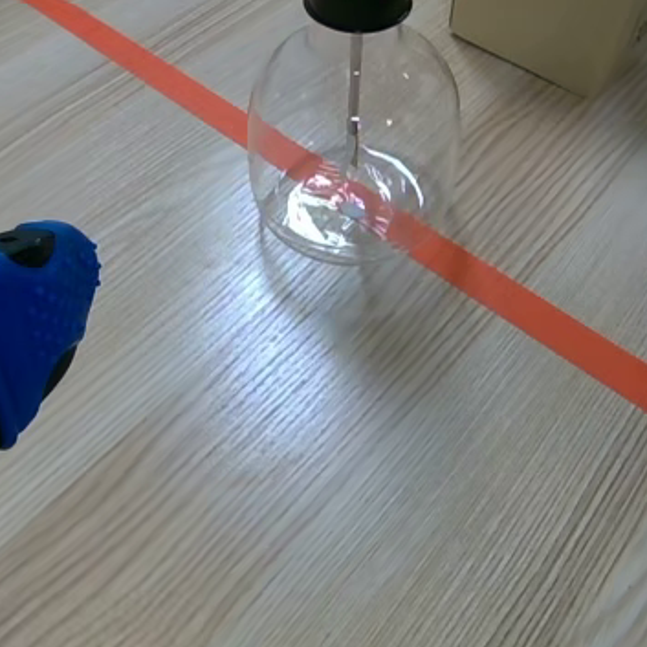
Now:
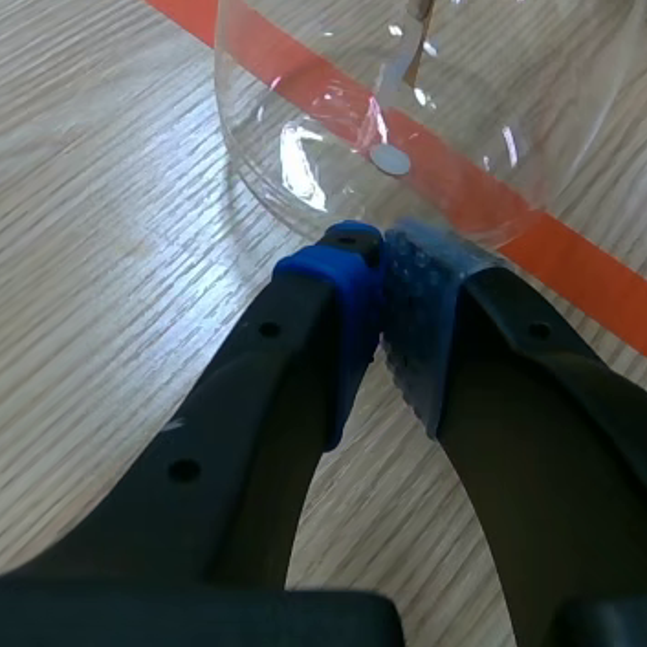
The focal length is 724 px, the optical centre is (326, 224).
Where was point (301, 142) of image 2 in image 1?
[299, 204]
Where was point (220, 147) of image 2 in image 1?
[255, 209]
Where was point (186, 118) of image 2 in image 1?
[236, 193]
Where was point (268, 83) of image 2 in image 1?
[282, 171]
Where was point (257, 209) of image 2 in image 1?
[276, 241]
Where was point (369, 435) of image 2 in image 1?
[333, 352]
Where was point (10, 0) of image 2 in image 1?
[134, 131]
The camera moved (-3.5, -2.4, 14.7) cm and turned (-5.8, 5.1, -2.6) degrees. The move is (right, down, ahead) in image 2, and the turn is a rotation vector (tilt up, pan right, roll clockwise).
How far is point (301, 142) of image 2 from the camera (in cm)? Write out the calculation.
Same point in image 1: (299, 204)
Lens distortion: small
Corrected for the turn = (299, 204) rotated by (5.8, -5.1, 2.6) degrees = (236, 127)
Disparity in x = 236 - 301 = -65 px
Pixels from centre = 236 - 326 = -90 px
Depth = (focal length · move right - pixels from centre · move ahead) / disparity = (724 · (-3.5) - (-90) · 14.7) / (-65) = (-2534 - (-1323)) / (-65) = -1211 / (-65) = 18.6 cm
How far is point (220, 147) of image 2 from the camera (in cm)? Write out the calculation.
Same point in image 1: (255, 209)
Lens distortion: small
Corrected for the turn = (255, 209) rotated by (5.8, -5.1, 2.6) degrees = (191, 130)
Disparity in x = 191 - 220 = -29 px
Pixels from centre = 191 - 326 = -135 px
Depth = (focal length · move right - pixels from centre · move ahead) / disparity = (724 · (-3.5) - (-135) · 14.7) / (-29) = (-2534 - (-1984.5)) / (-29) = -549.5 / (-29) = 18.9 cm
